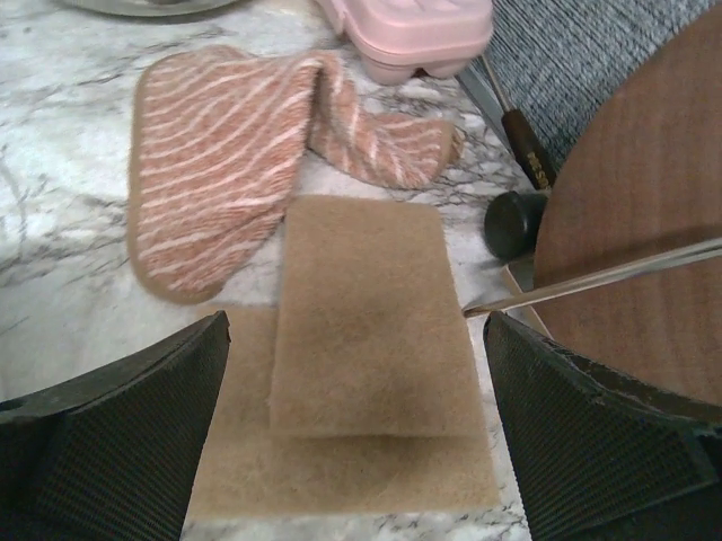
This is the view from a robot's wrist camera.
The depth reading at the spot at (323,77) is 24.0 centimeters.
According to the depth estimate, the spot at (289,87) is 23.2 centimeters from the camera.
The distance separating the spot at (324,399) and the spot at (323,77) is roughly 16.9 centimeters.
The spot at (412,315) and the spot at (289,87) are 13.7 centimeters apart.
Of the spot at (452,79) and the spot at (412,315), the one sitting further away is the spot at (452,79).
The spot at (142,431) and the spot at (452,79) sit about 37.2 centimeters from each other.
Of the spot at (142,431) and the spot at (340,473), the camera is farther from the spot at (340,473).
